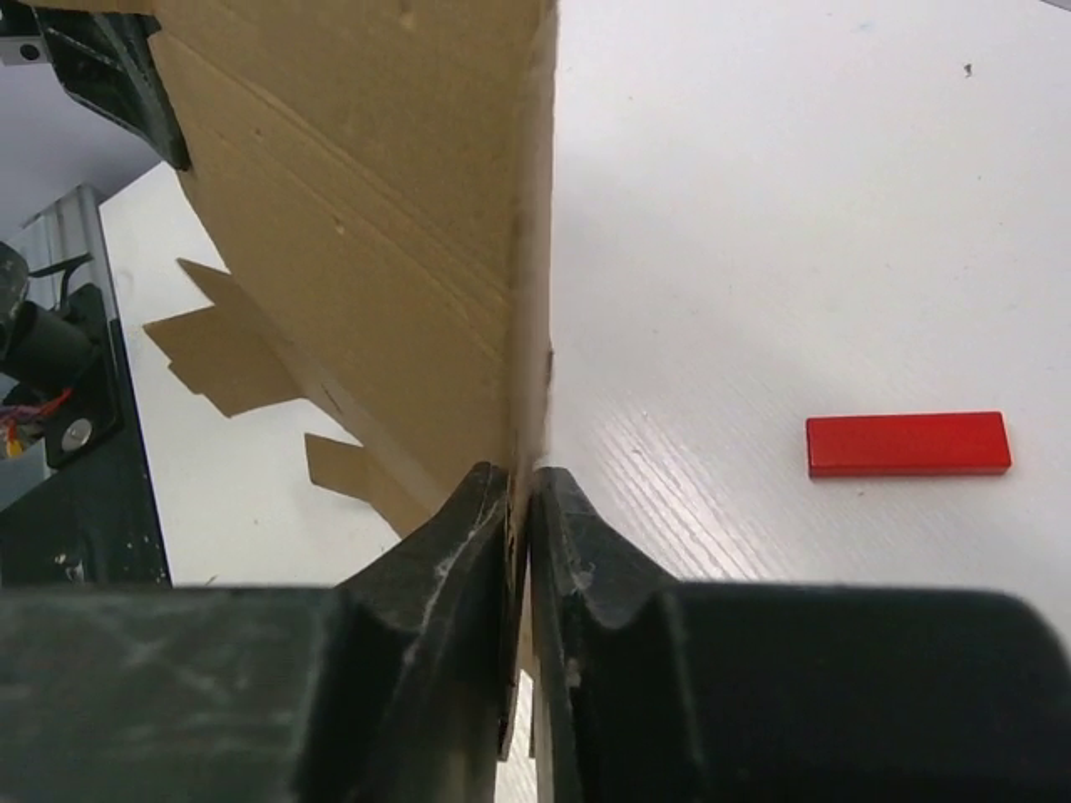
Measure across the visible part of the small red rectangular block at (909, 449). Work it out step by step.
Physical span ≈ 3.0 cm
Edge pixels: (908, 415), (910, 475)
Apparent span = √((910 - 908)² + (475 - 415)²) = 60 px
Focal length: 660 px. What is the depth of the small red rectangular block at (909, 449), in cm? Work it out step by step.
Distance from the camera = focal length · physical span / apparent span = 660 · 3.0 / 60 = 33.0 cm
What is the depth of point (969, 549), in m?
0.298
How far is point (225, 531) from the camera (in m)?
0.445
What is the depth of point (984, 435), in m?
0.307
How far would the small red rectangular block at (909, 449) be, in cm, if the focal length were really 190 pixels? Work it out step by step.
Distance from the camera = focal length · physical span / apparent span = 190 · 3.0 / 60 = 9.5 cm
